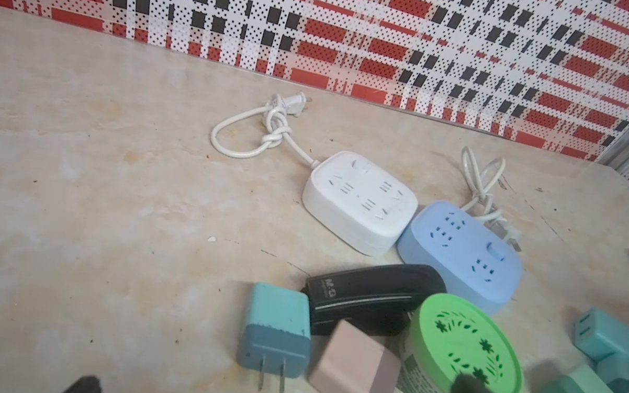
the spot at pixel <47, 296> depth	20.0 cm
the spot at pixel <265, 42> distance from viewpoint	56.2 cm
the spot at pixel <561, 149> depth estimate	80.2 cm
nearer to lens (the spot at pixel <64, 56> / the spot at pixel <294, 348>)	the spot at pixel <294, 348>
Euclidean distance the spot at pixel <294, 348> to the spot at pixel <469, 126>	62.3 cm
